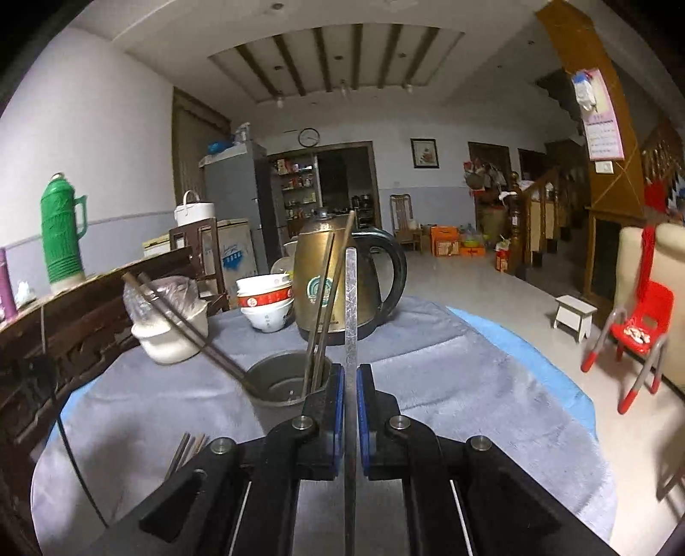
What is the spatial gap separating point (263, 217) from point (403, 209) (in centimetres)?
254.6

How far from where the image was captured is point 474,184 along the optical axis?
4.201 metres

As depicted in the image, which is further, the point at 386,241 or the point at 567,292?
the point at 567,292

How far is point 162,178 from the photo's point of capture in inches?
70.48

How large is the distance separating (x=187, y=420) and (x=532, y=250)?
10.933 ft

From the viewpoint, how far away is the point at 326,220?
0.437m

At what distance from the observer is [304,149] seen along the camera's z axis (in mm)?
4010

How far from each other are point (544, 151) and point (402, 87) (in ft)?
11.446

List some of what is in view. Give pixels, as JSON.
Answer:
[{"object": "silvery chopstick", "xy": [351, 308]}, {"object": "red chair", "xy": [642, 325]}]

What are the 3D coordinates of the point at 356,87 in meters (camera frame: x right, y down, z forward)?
(0.151, -3.145, 2.908)

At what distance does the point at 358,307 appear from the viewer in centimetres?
45.4

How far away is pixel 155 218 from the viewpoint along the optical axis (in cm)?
173.9

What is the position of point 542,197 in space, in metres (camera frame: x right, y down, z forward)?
(2.299, -1.223, 2.273)

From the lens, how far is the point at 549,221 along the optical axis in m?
2.360

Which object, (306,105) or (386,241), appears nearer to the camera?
(386,241)

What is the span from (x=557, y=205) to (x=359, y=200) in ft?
11.204

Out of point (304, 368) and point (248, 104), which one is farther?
point (248, 104)

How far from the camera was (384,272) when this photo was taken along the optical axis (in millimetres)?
3392
